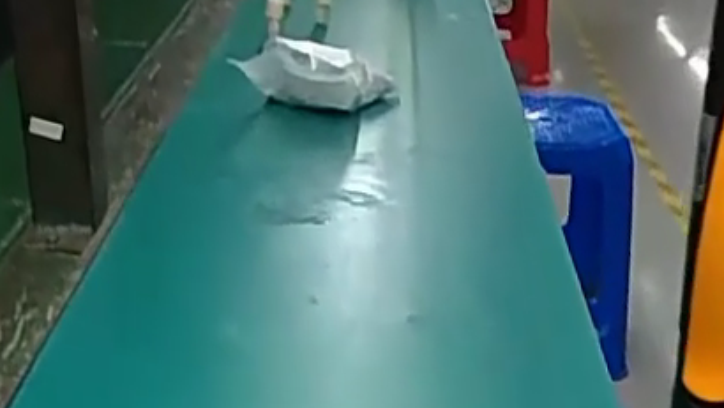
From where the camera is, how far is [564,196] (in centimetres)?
171.0

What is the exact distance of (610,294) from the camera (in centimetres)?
177.6

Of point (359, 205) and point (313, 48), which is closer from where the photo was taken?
point (359, 205)

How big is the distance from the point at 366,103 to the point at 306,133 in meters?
0.069

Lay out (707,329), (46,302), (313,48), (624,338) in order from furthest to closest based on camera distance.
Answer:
(624,338), (313,48), (46,302), (707,329)

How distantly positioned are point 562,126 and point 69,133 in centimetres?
119.6

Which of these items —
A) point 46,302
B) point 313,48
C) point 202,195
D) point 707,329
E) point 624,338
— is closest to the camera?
point 707,329

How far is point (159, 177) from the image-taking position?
27.54 inches

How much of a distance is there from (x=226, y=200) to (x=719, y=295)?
0.556 m

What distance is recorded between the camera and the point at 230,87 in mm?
868

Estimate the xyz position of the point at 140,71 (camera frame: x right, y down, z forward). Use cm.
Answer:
(-21.5, -12.8, 101.3)

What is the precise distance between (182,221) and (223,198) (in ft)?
0.197

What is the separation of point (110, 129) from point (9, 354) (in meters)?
0.309

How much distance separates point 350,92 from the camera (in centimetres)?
88.3

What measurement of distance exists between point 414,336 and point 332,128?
1.030 feet

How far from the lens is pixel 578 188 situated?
67.97 inches

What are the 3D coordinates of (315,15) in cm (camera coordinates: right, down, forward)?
(-5.0, -20.1, 111.2)

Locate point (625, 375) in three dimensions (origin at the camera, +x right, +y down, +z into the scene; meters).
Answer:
(0.454, 0.295, 1.795)

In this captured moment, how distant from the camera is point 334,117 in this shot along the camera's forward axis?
0.899 m

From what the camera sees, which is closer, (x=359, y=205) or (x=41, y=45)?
(x=41, y=45)

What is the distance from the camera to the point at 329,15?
1.121m

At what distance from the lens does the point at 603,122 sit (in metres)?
1.757

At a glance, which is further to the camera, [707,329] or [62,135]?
[62,135]
